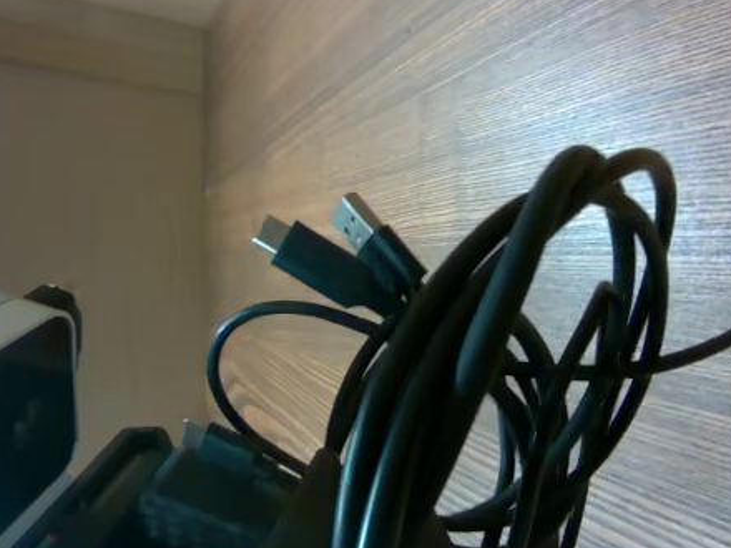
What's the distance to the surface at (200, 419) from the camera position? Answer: about 36.9 inches
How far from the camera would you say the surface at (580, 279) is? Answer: about 10.8 inches
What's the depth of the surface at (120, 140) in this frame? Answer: about 33.9 inches
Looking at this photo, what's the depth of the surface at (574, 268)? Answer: about 10.9 inches
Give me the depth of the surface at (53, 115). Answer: about 32.0 inches
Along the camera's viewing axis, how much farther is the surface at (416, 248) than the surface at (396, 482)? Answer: about 12.8 inches
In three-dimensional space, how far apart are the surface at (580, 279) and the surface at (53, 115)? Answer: about 32.7 inches
